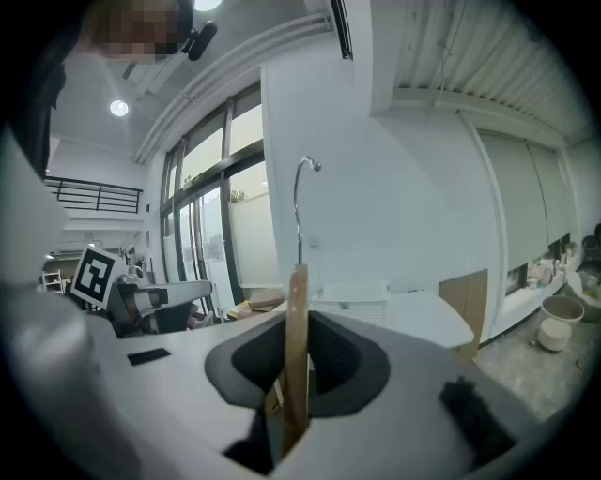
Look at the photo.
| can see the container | Yes |
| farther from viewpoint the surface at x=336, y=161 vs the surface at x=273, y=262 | The surface at x=273, y=262 |
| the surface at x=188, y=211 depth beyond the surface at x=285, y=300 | 3.0 feet |
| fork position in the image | Not found |
